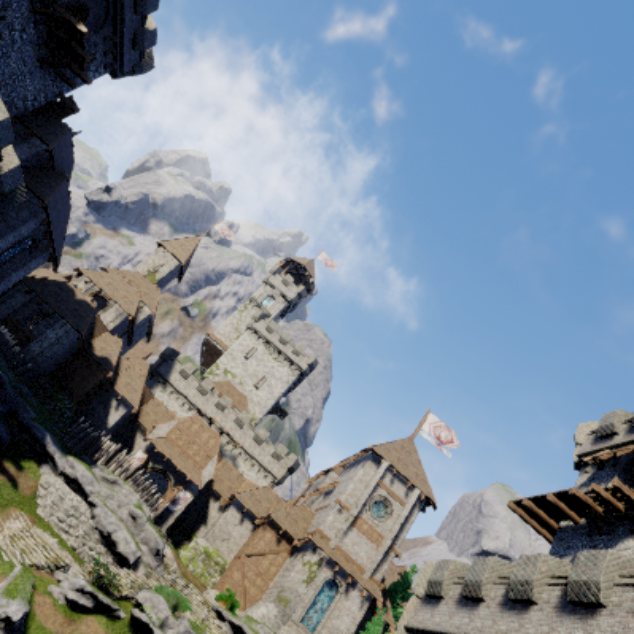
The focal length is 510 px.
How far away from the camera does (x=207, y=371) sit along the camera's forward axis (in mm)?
68268

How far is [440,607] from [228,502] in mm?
24417

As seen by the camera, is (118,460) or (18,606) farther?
(118,460)

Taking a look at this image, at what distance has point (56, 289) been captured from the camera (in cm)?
3990

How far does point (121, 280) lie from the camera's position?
4954 centimetres

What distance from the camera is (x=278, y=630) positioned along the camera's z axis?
3384cm

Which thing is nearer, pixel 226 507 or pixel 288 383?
pixel 226 507

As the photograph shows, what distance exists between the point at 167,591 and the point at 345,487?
59.3 ft

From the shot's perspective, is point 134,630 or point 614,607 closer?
point 614,607

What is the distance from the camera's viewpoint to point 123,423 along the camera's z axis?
44.8 meters

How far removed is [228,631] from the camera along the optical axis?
107 feet

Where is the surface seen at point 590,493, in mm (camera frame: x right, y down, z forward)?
(14538, 9576, 28069)

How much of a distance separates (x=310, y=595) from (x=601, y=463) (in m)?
21.2

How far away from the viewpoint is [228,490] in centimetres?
4572

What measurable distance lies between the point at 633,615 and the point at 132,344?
4868 centimetres

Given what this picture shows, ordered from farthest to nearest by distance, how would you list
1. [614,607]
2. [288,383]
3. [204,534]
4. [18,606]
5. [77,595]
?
[288,383]
[204,534]
[77,595]
[18,606]
[614,607]

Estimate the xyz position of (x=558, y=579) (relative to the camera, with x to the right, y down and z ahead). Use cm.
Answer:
(873, 964, 1891)

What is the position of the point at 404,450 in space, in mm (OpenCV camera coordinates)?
(7518, 11957, 45255)

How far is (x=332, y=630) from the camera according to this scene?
115ft

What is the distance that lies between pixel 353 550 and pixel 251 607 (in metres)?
8.49

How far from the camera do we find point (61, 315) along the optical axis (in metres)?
38.0

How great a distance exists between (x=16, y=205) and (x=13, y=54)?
326 inches

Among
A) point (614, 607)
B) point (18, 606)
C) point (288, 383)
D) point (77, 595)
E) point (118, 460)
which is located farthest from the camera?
point (288, 383)
